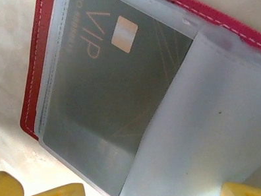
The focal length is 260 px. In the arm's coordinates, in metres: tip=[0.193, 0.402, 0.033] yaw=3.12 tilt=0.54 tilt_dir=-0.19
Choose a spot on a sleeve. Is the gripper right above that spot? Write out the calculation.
Sleeve: at (223, 127)
Where the gripper would land: (159, 187)
Offset right in the picture ≈ 0.020 m
Offset up in the picture ≈ 0.028 m
Picture right, in the arm's axes = (cos(yaw), sin(yaw)) = (cos(3.12), sin(3.12)) = (-1.000, 0.022)
Picture up, in the arm's axes = (-sin(yaw), cos(yaw)) = (-0.022, -1.000)
Move = offset right × picture right + offset up × picture up = 0.020 × (-1.000, 0.022) + 0.028 × (-0.022, -1.000) = (-0.021, -0.028) m
Target = tip + move = (0.193, 0.402) + (-0.021, -0.028) = (0.172, 0.374) m
Distance to move = √((-0.021)² + (-0.028)²) = 0.035 m
Lined up (within 0.02 m)? 0.035 ≥ 0.02, so no
